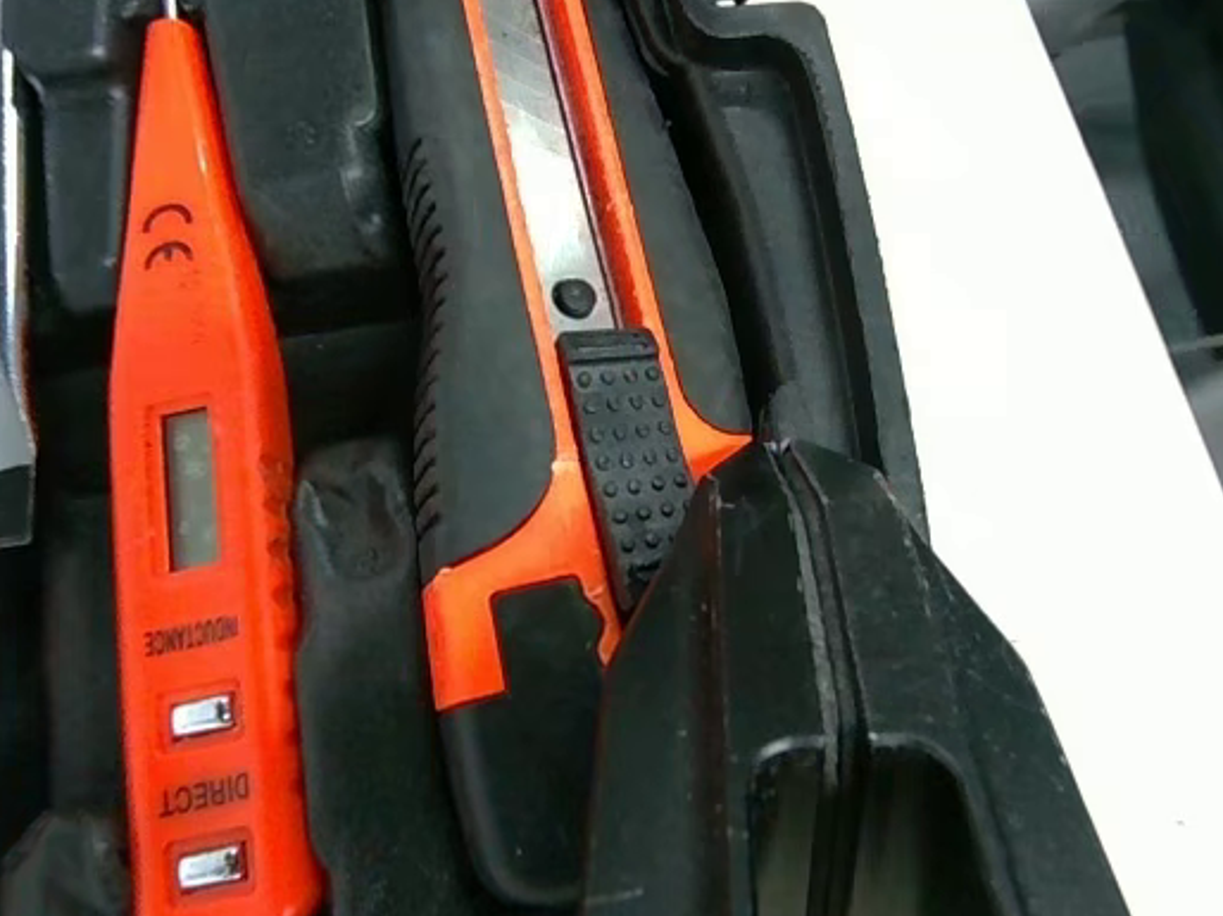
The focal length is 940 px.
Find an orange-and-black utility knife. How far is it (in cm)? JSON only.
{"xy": [584, 389], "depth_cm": 9.8}
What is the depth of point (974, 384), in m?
0.131
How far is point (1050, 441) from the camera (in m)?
0.131
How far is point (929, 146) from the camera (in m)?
0.141
